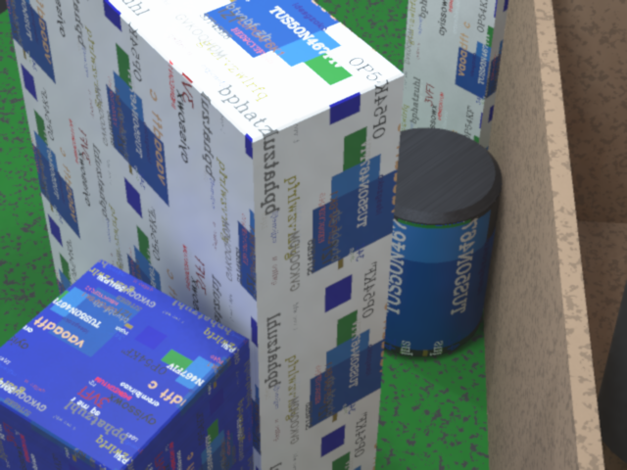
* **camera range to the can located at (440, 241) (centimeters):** 65.9
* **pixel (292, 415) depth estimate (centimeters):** 52.7
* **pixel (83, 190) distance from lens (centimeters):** 58.2
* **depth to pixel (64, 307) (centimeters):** 49.4
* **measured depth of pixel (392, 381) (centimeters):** 71.5
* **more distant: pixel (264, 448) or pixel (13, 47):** pixel (13, 47)
